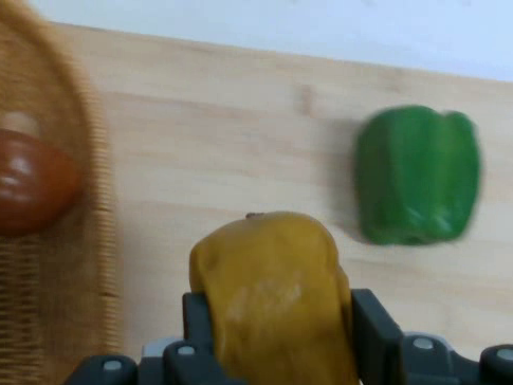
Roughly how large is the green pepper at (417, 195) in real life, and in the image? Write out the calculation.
Actual size ≈ 8.5 cm
Endpoints: (417, 105), (417, 245)
Apparent size = 245 - 105 = 140 px
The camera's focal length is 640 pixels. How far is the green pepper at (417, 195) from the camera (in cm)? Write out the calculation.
Depth = focal length × actual size / apparent size = 640 × 8.5 / 140 = 38.9 cm
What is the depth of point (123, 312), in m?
0.395
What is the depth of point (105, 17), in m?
0.441
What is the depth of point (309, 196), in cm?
42.4
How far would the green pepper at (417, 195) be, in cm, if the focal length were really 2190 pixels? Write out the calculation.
Depth = focal length × actual size / apparent size = 2190 × 8.5 / 140 = 133.0 cm
